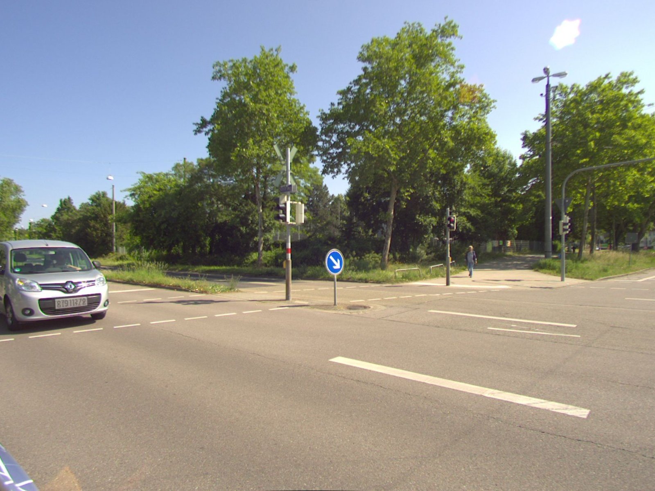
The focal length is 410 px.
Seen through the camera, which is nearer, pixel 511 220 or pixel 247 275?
pixel 247 275

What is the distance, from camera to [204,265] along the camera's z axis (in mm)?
35230

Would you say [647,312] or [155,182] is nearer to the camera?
[647,312]

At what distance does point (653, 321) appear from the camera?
8134mm

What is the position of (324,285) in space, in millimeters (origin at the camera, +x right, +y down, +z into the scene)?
(-131, 1726, 18225)

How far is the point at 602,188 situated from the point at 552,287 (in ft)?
85.2

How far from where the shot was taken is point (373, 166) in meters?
25.1

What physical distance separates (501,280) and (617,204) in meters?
33.4

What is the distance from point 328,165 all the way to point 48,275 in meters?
17.9

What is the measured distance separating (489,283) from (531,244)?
37157 mm

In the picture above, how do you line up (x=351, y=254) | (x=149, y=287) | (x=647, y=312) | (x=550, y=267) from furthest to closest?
(x=351, y=254), (x=550, y=267), (x=149, y=287), (x=647, y=312)

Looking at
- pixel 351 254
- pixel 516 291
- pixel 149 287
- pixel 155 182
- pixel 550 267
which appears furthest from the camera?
pixel 155 182

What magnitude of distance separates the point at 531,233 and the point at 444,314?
4800cm

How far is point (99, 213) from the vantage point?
63161 millimetres

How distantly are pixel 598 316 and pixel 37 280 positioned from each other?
1175cm

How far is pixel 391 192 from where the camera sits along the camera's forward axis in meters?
28.5

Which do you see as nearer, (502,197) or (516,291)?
(516,291)

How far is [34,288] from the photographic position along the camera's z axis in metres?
8.10

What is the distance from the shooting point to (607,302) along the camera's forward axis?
1123 centimetres

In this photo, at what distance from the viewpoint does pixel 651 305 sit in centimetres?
1056

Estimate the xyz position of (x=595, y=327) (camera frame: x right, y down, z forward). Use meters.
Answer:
(4.78, 1.43, 7.47)

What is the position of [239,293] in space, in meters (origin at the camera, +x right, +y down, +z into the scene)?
(-3.01, 1.58, 13.86)

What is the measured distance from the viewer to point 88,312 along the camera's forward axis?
909 centimetres
